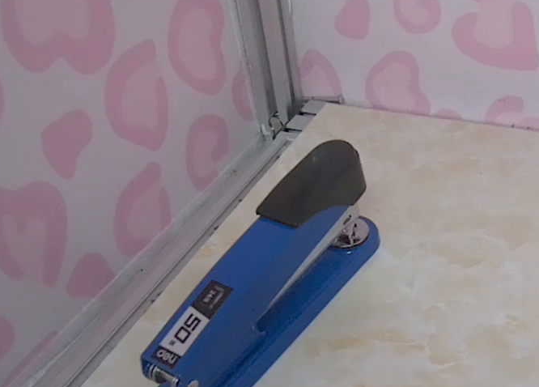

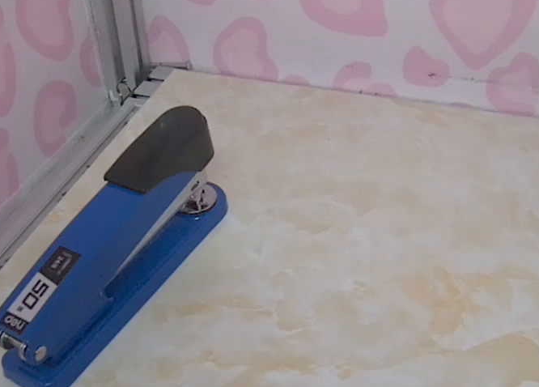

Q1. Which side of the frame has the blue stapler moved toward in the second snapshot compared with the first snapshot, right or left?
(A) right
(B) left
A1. B

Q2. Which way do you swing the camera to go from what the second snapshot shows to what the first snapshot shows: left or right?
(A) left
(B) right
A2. A

